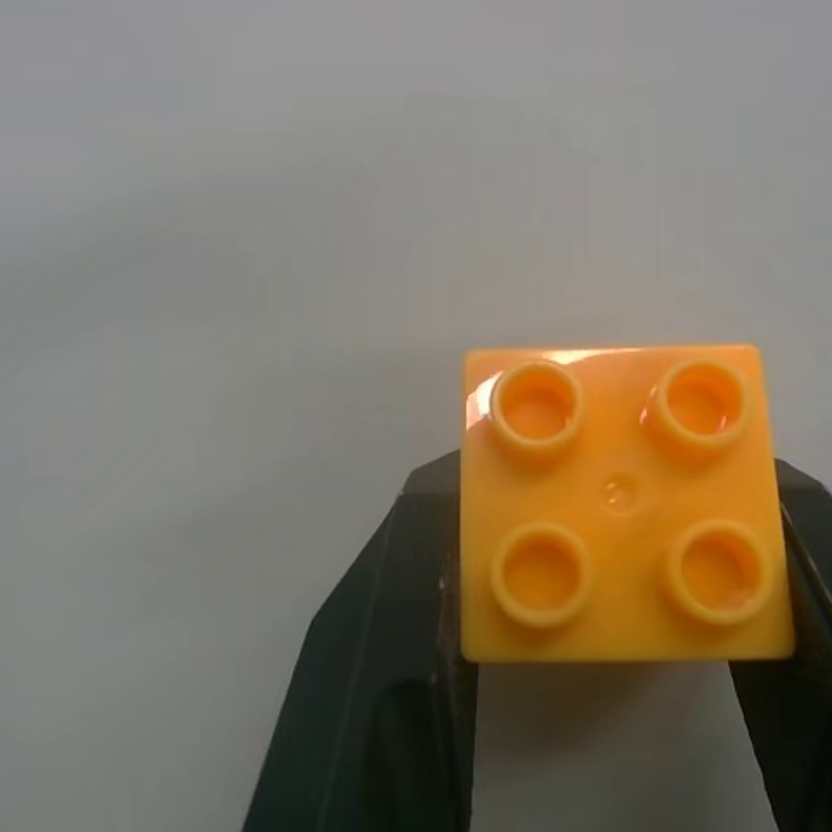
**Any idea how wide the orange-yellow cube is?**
Roughly 3.4 cm.

